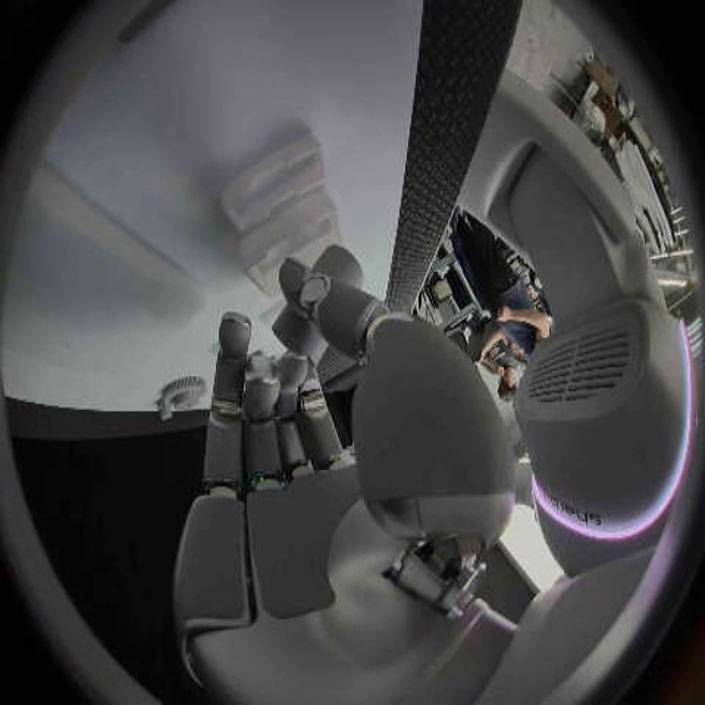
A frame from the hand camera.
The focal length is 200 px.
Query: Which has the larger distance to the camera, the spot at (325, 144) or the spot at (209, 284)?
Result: spot at (209, 284)
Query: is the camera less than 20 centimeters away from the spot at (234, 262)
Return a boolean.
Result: true
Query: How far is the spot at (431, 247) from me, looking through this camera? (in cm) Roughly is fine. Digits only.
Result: 27
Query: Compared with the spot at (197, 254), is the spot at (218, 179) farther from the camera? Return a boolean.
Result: false
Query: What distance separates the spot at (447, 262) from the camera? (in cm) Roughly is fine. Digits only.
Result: 129
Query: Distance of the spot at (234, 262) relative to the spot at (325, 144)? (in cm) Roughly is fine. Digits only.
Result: 9
